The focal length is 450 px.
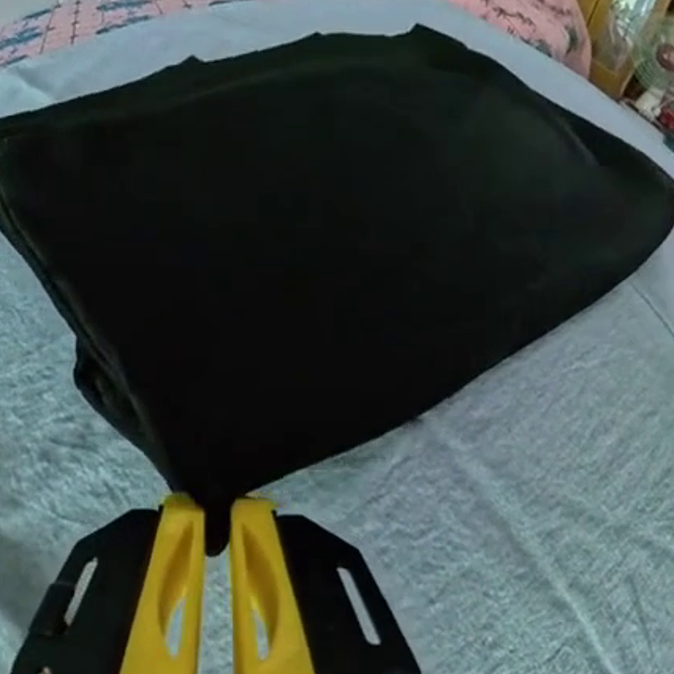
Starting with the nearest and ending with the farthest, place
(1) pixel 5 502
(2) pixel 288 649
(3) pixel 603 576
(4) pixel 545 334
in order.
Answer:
(2) pixel 288 649, (1) pixel 5 502, (3) pixel 603 576, (4) pixel 545 334

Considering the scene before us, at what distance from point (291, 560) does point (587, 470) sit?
10.31 inches

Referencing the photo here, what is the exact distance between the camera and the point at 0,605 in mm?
136

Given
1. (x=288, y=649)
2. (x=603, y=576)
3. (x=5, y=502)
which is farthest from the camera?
(x=603, y=576)

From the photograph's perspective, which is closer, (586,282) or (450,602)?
(450,602)

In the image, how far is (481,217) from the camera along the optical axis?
370 millimetres

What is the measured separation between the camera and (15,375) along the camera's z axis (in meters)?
0.219

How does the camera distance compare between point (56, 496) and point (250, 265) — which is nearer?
point (56, 496)

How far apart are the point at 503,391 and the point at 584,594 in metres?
0.134

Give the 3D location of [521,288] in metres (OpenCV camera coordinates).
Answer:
(0.137, -0.043, 0.339)

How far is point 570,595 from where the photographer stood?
0.735 ft

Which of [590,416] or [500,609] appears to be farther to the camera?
[590,416]

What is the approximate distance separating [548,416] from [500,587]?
0.121 meters

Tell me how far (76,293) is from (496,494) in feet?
0.875

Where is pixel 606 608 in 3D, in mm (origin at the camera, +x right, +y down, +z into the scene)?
(181, 144, 226)

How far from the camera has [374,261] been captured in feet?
1.007

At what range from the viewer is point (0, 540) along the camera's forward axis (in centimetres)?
15.8

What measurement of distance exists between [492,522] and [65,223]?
316 mm

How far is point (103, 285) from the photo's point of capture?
240 mm

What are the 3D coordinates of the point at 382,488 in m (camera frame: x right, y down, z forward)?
(0.026, 0.078, 0.231)

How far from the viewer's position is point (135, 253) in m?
0.257

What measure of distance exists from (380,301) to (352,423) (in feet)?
0.276

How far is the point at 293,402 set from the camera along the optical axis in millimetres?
240
